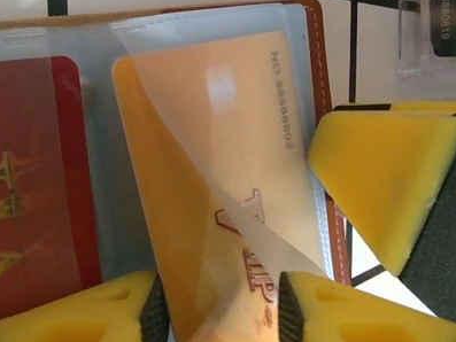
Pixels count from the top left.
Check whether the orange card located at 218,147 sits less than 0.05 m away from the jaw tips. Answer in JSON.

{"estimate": true}

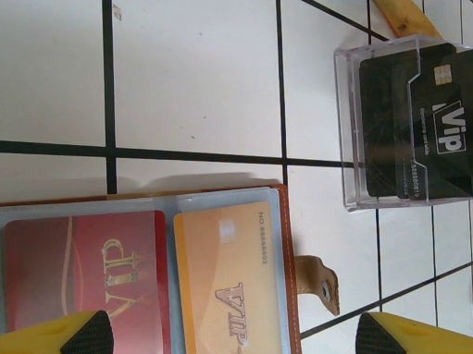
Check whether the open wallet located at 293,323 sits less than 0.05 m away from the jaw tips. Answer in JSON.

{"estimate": false}

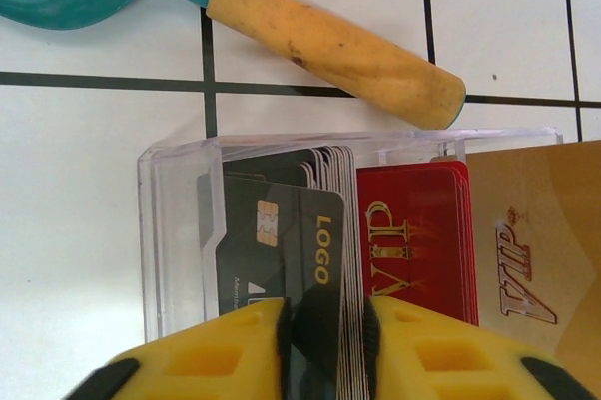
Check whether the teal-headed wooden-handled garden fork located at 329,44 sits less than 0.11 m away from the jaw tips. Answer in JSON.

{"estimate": true}

